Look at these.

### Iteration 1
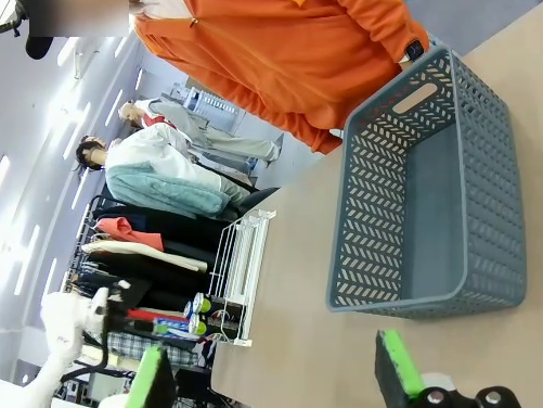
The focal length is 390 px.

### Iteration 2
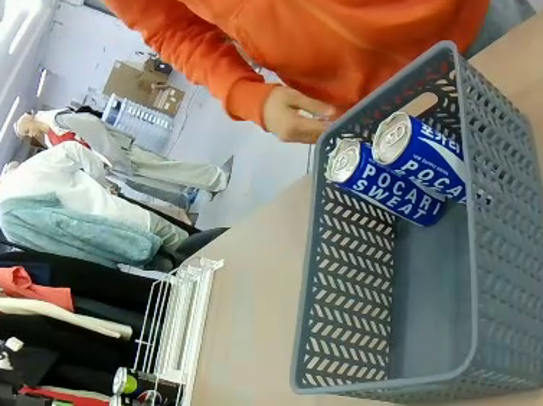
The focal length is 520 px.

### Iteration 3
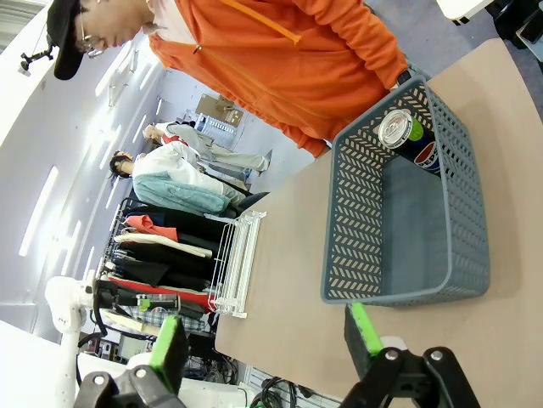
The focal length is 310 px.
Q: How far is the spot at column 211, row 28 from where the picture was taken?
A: Around 20.6 inches.
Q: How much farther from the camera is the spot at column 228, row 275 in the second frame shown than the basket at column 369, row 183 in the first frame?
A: 18.6 inches.
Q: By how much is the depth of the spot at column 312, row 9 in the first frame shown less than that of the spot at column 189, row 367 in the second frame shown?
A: 15.9 inches.
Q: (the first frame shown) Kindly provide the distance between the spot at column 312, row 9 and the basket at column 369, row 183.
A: Around 11.9 inches.
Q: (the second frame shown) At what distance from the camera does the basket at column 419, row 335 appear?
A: Around 20.5 inches.
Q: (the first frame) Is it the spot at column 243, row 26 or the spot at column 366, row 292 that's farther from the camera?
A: The spot at column 243, row 26.
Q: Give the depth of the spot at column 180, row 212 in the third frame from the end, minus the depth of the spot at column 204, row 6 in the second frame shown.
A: 42.7 inches.
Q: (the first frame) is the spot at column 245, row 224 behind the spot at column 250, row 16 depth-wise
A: Yes.
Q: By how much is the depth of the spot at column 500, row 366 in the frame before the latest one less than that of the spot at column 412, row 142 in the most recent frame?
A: 3.0 inches.
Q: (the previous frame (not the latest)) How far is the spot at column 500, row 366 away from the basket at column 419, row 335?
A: Around 7.4 inches.
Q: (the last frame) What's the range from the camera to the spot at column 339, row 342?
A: Around 21.2 inches.
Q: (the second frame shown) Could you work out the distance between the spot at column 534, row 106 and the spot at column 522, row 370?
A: Around 11.1 inches.
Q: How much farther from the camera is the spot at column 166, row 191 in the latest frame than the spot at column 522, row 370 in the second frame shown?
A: 49.6 inches.
